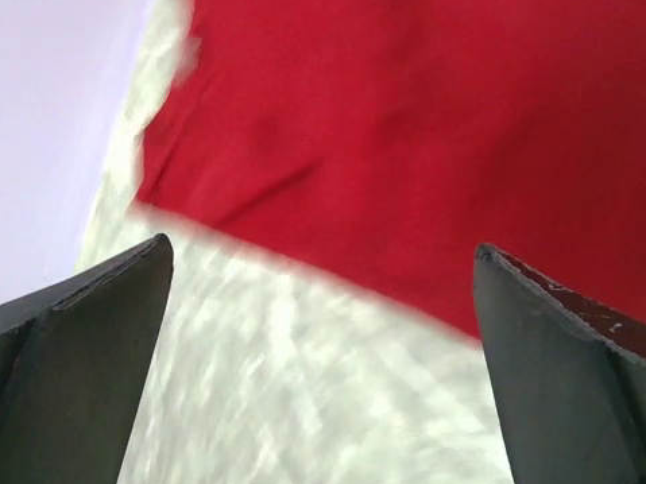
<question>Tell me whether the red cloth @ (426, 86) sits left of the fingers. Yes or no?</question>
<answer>no</answer>
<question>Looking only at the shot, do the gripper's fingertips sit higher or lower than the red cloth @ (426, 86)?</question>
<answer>lower</answer>
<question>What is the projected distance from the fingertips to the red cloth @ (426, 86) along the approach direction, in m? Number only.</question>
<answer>0.170</answer>
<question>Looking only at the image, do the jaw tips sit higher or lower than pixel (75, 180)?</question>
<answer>lower</answer>
